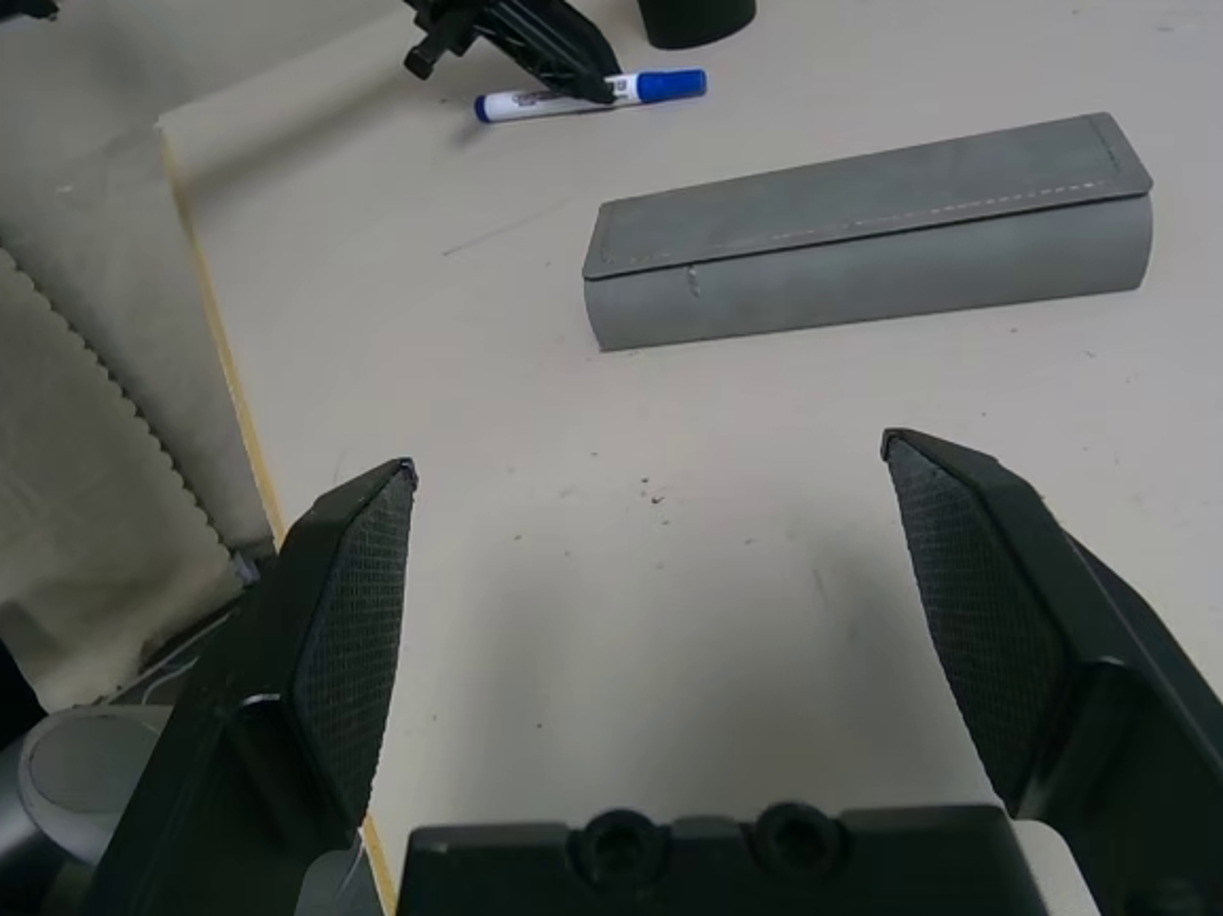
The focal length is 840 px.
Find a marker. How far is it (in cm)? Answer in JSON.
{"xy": [652, 85], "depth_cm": 37.2}
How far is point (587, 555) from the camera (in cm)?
20.5
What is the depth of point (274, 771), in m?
0.083
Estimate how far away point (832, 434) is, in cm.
21.4
